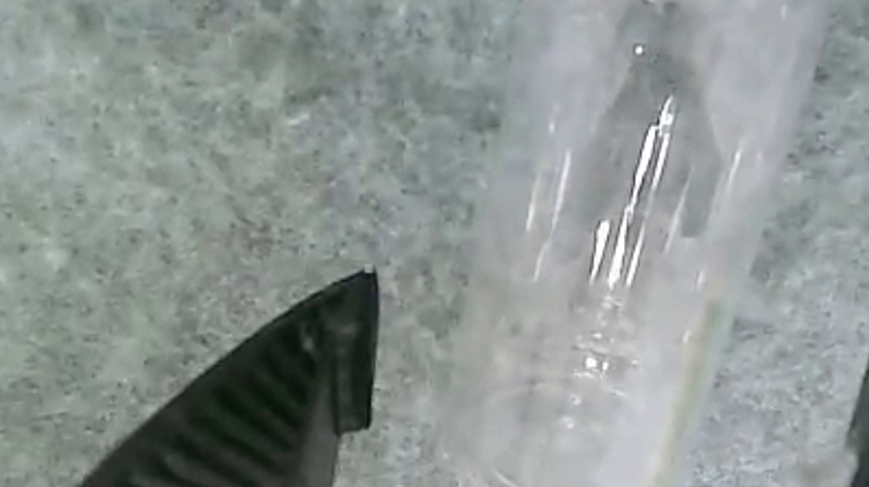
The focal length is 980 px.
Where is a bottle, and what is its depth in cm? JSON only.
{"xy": [673, 20], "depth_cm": 16.4}
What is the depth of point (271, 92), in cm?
16.7
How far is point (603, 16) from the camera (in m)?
0.164
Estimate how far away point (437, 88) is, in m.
0.168
